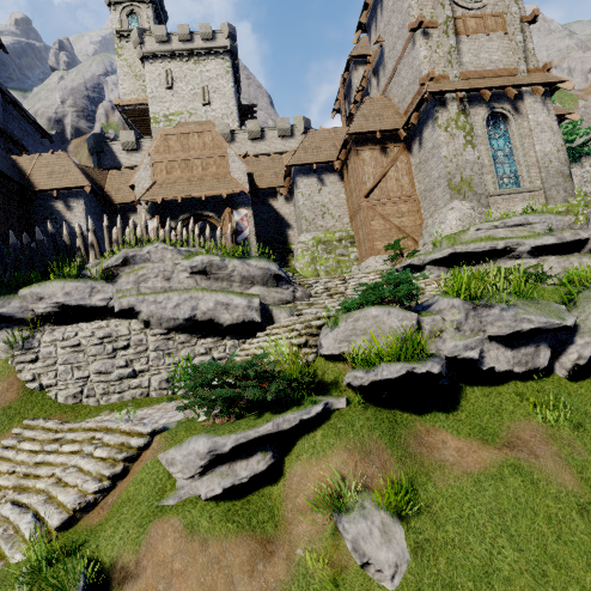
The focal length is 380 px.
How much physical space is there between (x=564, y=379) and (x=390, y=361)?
4.60 m

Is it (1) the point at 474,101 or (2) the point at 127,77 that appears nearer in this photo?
(1) the point at 474,101

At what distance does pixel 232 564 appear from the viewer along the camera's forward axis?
5865 millimetres

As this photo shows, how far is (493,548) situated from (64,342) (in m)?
12.5

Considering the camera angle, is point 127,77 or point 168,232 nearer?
point 168,232

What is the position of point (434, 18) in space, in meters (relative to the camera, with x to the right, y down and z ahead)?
(6.74, -13.38, 18.16)

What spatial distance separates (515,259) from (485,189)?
394cm

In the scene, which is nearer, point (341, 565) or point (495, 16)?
point (341, 565)

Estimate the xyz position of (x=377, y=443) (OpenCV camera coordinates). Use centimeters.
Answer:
(150, 269, 700)

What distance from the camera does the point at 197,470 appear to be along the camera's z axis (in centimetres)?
658

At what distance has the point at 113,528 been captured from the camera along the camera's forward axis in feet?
20.7

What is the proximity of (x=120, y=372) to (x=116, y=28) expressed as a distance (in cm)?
5184

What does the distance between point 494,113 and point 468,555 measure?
18.7m

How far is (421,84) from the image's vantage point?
698 inches

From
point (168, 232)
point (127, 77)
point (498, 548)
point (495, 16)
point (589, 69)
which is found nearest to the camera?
point (498, 548)

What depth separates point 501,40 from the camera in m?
18.1

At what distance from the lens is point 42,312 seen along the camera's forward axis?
12.7 metres

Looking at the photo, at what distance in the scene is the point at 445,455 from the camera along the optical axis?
7.10 m

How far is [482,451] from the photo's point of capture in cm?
707

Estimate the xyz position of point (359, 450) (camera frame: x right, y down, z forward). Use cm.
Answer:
(115, 277, 687)

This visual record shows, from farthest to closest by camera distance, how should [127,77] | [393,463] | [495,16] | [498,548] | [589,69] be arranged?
[589,69]
[127,77]
[495,16]
[393,463]
[498,548]

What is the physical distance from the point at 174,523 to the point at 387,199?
1748 centimetres

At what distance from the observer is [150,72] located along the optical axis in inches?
1725
